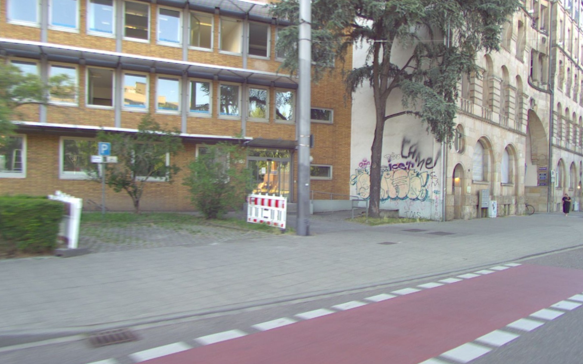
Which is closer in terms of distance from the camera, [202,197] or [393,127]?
[202,197]

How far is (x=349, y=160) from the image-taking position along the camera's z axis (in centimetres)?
2488

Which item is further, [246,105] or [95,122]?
[246,105]

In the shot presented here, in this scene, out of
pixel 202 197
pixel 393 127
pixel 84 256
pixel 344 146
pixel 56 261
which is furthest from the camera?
pixel 344 146

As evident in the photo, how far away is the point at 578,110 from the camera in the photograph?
42.9 metres

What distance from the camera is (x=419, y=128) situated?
22.2 metres

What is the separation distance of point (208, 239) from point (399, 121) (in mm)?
14815

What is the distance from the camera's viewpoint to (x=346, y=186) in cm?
2480

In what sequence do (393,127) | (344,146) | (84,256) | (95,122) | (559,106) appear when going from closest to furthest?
1. (84,256)
2. (95,122)
3. (393,127)
4. (344,146)
5. (559,106)

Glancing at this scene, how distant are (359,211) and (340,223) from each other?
15.9ft

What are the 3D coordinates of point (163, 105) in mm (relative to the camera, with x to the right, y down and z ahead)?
(-6007, -3434, 19765)

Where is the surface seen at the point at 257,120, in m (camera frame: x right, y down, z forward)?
(-1.78, -3.02, 21.68)

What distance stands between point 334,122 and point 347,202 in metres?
4.75

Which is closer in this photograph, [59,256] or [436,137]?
[59,256]

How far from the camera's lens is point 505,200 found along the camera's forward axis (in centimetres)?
2733

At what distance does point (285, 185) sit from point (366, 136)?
17.4 ft

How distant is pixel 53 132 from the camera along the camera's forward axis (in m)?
17.8

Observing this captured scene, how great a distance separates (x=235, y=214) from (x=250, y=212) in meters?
3.59

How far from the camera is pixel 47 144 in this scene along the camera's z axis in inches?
702

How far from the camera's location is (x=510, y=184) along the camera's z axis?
28843 mm

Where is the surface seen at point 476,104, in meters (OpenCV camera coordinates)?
(9.91, -4.01, 23.80)

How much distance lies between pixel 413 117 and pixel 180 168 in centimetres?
1230

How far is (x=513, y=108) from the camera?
28.4m
